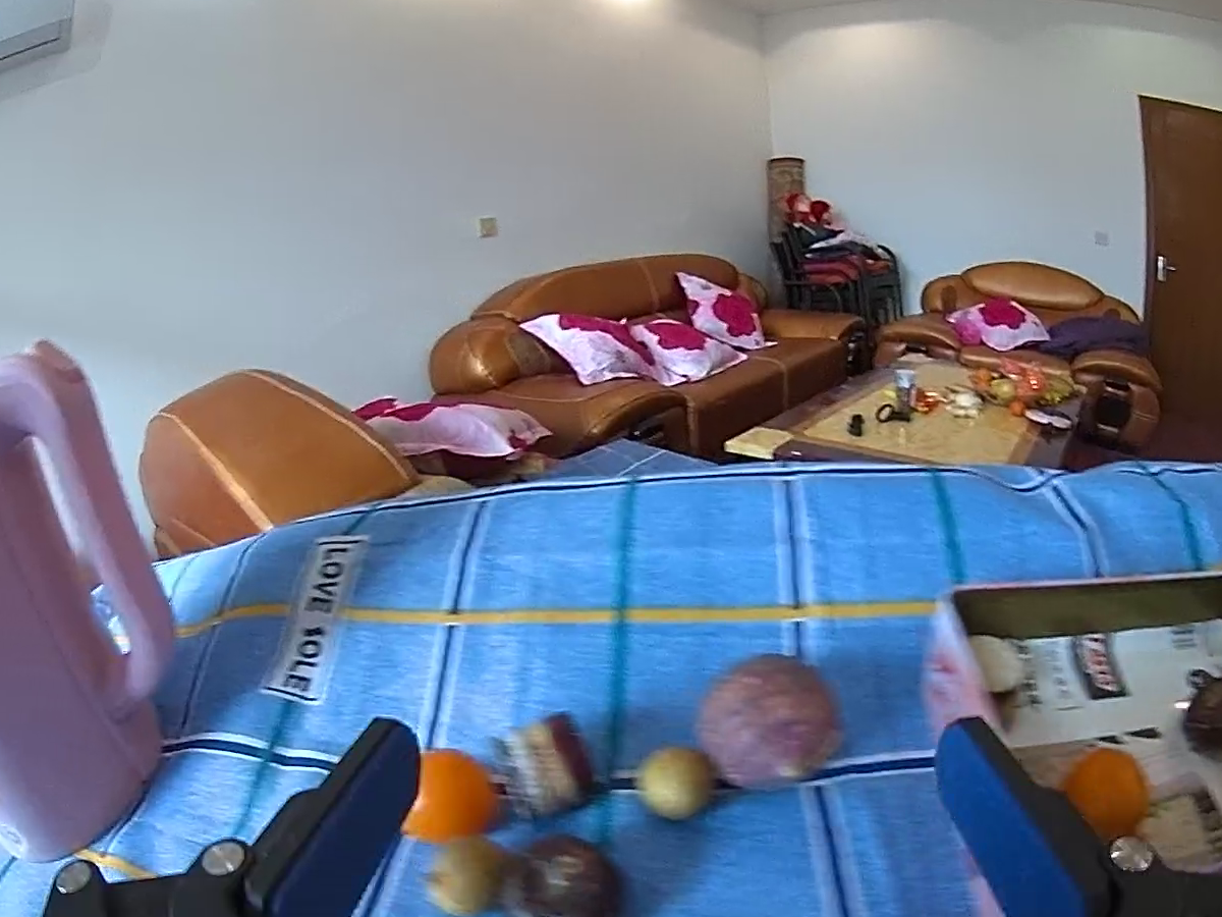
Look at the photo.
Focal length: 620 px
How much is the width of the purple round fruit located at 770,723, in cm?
roughly 4.7 centimetres

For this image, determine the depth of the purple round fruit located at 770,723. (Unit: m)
roughly 0.196 metres

